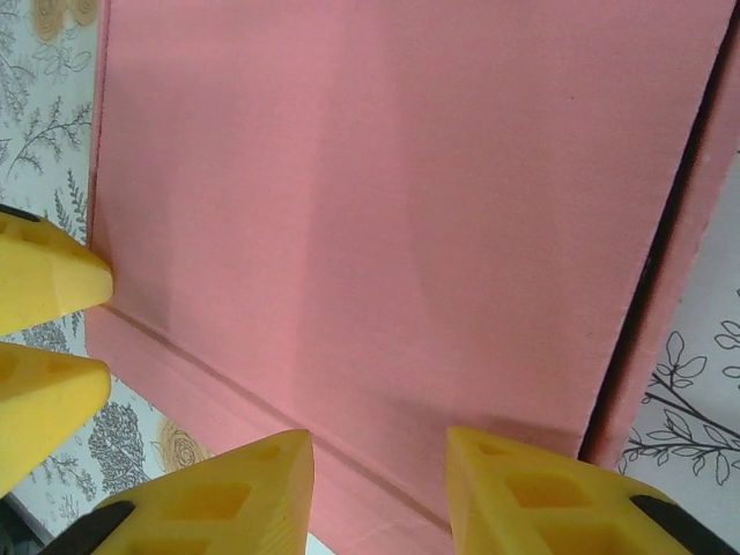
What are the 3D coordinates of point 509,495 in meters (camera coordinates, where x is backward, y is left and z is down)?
(-0.064, -0.020, 0.031)

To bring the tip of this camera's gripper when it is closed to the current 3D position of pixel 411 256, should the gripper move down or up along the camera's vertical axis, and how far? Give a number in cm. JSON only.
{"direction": "up", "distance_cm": 4.0}

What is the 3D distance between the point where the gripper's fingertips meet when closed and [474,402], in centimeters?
2.2

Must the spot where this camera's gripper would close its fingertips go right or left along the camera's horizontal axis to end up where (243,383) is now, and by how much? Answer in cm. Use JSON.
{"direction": "left", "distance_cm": 4.1}

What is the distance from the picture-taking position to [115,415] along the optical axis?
0.779ft

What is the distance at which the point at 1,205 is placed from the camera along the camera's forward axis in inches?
6.72

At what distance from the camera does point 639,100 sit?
7.6 cm

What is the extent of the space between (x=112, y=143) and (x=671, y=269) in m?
0.185

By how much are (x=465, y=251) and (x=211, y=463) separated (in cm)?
6.3

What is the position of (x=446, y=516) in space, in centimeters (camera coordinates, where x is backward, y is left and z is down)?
(-10.2, -1.7, 5.4)

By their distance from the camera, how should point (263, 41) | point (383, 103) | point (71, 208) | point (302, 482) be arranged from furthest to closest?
point (71, 208) → point (263, 41) → point (383, 103) → point (302, 482)

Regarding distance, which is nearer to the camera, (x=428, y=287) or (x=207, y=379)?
(x=428, y=287)

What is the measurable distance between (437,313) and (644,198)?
0.045m

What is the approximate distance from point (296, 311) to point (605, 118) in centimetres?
8.5

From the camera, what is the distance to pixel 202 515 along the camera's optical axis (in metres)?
0.068

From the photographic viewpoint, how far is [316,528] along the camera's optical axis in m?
0.126

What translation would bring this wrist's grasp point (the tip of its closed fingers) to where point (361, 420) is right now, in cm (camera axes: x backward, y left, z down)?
(-2.0, 0.4, 0.0)

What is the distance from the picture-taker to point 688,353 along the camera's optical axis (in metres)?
0.103

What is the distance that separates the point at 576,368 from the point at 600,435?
0.046 feet

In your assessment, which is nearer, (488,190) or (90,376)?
(488,190)

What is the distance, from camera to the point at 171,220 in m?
0.154

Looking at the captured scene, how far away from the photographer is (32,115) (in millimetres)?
264

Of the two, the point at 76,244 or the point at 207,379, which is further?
the point at 76,244

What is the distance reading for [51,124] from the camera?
25.3cm

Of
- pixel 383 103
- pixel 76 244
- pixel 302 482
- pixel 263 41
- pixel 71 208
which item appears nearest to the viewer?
pixel 302 482

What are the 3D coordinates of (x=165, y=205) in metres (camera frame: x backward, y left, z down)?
(-0.155, 0.072, -0.025)
